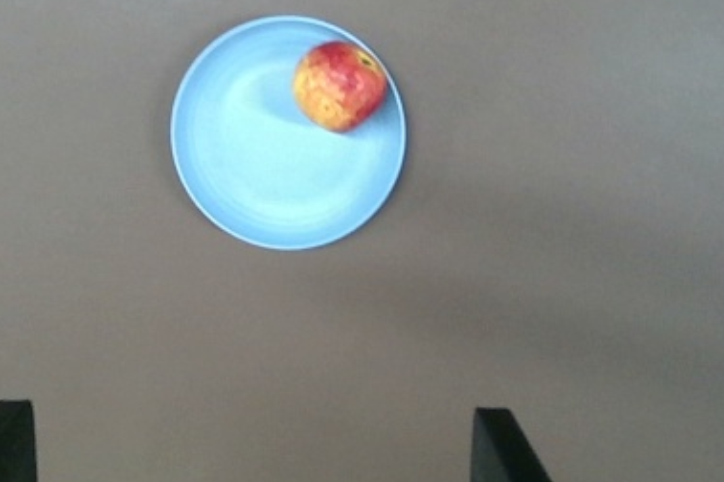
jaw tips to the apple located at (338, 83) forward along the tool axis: 417 mm
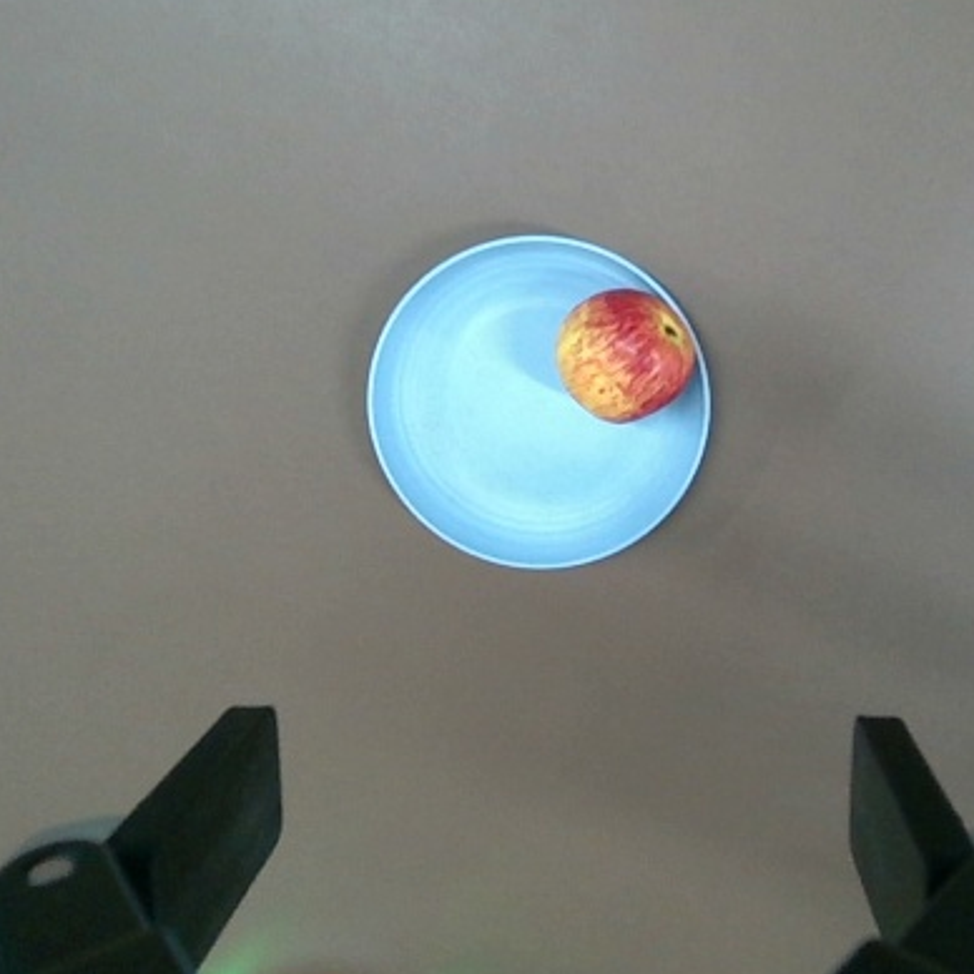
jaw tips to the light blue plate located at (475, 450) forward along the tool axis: 430 mm
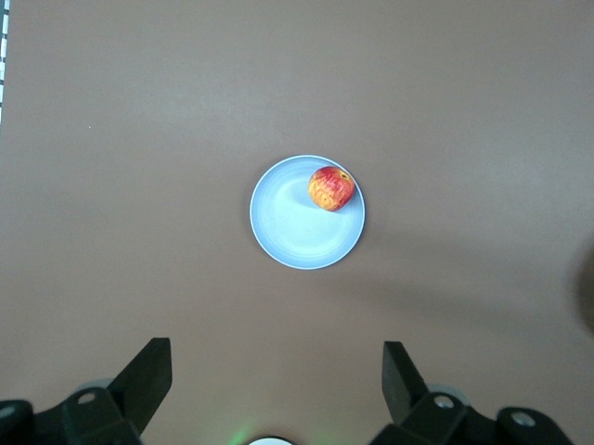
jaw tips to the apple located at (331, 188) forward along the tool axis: 407 mm
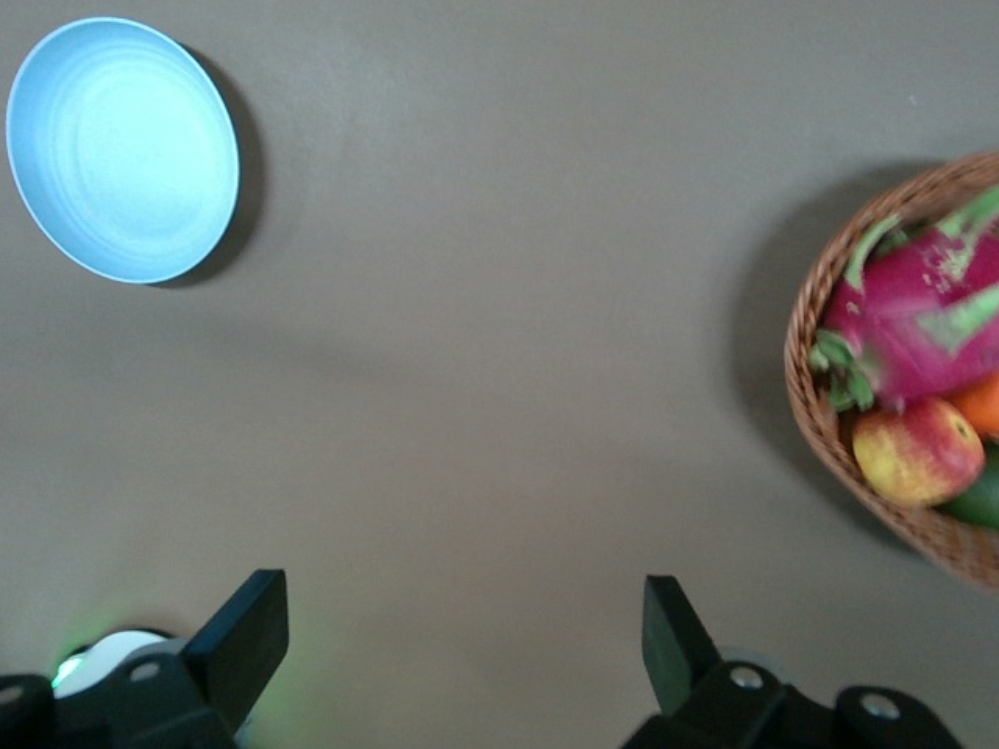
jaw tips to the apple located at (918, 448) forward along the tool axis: 221 mm
